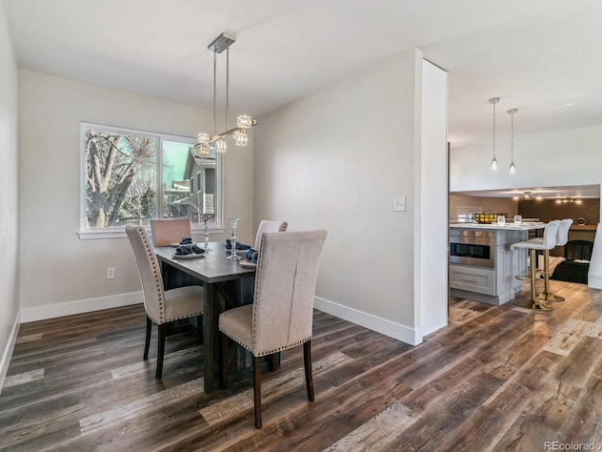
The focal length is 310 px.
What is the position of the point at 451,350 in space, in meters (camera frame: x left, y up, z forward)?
(-1.26, -1.03, 2.58)

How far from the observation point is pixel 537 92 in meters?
3.55

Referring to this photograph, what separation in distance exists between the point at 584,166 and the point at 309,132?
4.50 meters

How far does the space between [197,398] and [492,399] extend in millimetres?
1809

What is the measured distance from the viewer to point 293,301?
1.77m

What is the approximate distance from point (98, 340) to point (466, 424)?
9.38ft

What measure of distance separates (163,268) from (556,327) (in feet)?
12.7

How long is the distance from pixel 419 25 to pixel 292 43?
98 cm

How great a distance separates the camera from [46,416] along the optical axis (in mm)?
1727

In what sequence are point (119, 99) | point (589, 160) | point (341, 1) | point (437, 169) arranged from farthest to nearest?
point (589, 160) > point (119, 99) > point (437, 169) > point (341, 1)

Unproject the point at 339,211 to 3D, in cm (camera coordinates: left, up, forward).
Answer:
(-42, 16, 339)

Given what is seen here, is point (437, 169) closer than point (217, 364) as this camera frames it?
No

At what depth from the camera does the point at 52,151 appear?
327 cm

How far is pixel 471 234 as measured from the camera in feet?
13.2

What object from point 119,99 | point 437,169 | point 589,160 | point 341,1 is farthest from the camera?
point 589,160

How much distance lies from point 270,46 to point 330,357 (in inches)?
102

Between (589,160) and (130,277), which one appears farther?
(589,160)

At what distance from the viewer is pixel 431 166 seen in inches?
113

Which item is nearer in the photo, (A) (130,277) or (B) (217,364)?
(B) (217,364)

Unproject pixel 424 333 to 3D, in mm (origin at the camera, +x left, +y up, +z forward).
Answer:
(-1131, -982, 2839)

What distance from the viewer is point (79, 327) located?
302 centimetres

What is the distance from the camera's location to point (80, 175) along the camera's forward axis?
3.44 metres

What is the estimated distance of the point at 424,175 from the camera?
2793mm
